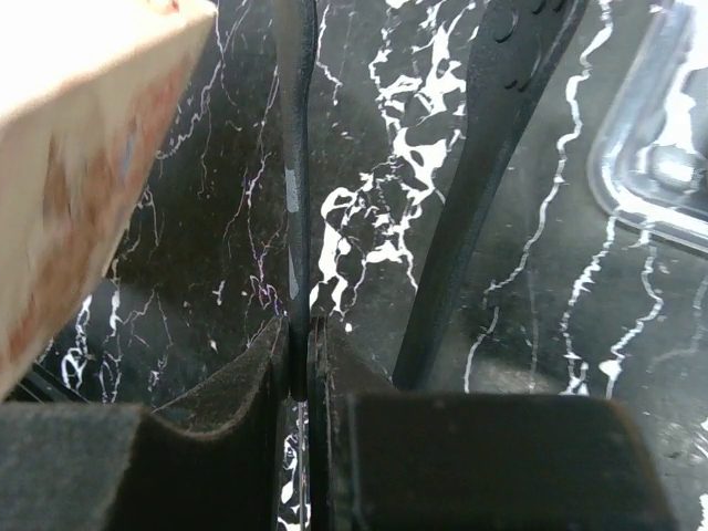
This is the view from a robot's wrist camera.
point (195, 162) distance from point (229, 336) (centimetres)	11
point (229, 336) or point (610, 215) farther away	point (229, 336)
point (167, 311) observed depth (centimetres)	32
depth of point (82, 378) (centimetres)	36
